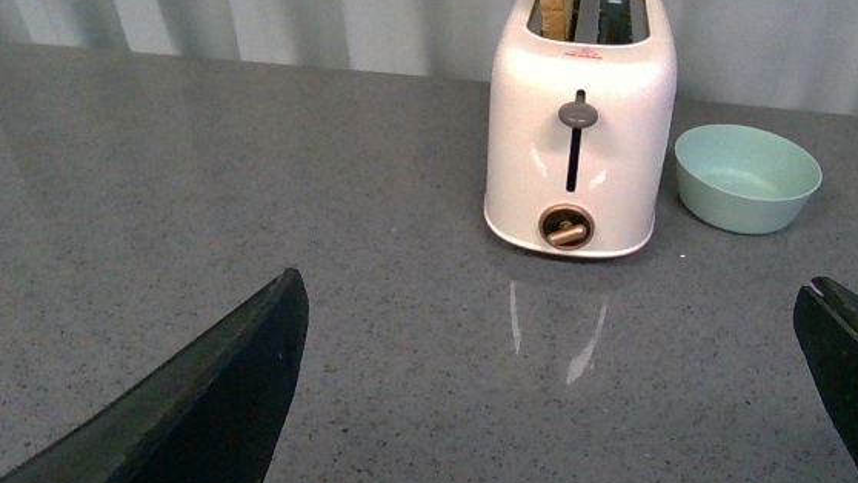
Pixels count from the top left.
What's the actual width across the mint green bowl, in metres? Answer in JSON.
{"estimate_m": 0.114}

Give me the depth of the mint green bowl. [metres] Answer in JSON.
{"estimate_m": 0.569}

